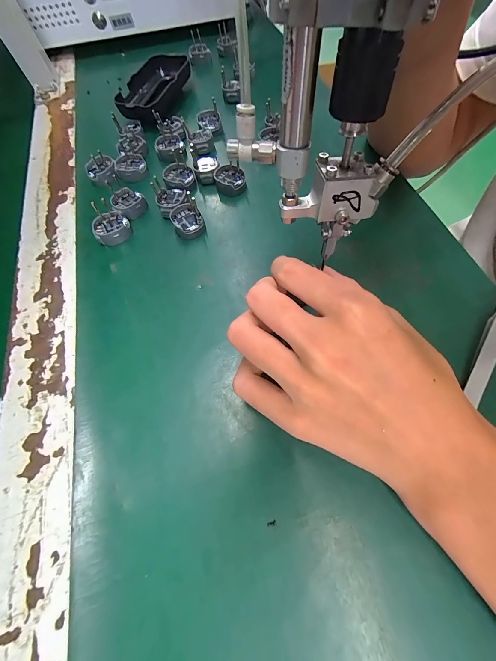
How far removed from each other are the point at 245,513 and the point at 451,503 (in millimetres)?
96

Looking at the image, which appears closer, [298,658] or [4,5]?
[298,658]

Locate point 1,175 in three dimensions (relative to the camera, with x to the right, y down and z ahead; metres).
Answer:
(-0.791, -0.511, 0.918)

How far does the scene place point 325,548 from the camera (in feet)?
0.490

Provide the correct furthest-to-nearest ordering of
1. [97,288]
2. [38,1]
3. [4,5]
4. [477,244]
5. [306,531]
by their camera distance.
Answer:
[38,1] → [4,5] → [477,244] → [97,288] → [306,531]

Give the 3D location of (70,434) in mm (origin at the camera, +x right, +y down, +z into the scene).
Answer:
(-105, 60, 184)

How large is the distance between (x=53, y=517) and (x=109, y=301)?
0.132m

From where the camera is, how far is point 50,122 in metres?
0.330

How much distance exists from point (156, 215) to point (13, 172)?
1062 millimetres

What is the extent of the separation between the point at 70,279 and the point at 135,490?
0.529 ft

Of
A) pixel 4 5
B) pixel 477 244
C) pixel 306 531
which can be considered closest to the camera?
pixel 306 531

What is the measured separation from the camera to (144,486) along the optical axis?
0.171 m

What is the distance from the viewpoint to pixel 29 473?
7.01 inches

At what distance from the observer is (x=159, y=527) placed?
162mm

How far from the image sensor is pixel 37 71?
344mm

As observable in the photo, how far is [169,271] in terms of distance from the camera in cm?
22.6

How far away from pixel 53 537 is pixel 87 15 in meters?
0.572

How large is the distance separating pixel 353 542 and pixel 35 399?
7.93 inches

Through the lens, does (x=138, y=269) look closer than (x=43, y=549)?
No

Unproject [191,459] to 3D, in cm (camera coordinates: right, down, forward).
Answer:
(-3.2, 7.3, 17.8)

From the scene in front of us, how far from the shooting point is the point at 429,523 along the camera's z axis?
129mm

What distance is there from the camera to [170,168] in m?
0.256
